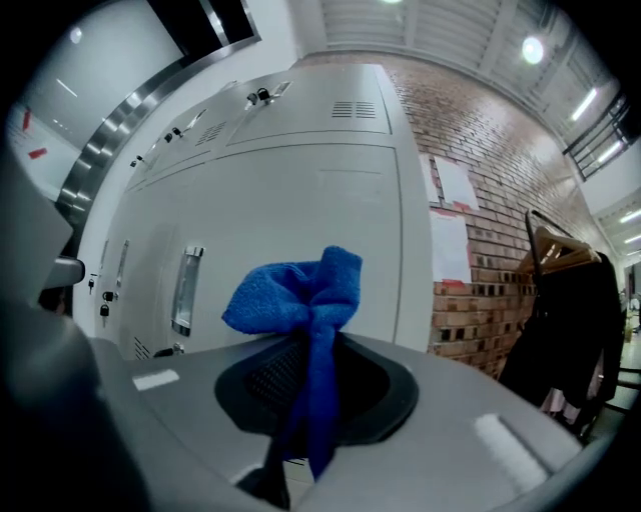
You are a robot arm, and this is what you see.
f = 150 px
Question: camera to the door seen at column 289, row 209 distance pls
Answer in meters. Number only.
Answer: 0.145

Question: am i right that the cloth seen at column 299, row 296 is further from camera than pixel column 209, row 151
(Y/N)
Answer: N

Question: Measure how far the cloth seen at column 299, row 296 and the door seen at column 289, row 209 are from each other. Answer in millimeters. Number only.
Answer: 86

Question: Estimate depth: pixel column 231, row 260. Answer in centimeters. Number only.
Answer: 14.0

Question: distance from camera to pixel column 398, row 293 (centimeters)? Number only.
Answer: 11.2

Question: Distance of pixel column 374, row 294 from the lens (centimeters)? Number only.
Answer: 11.4

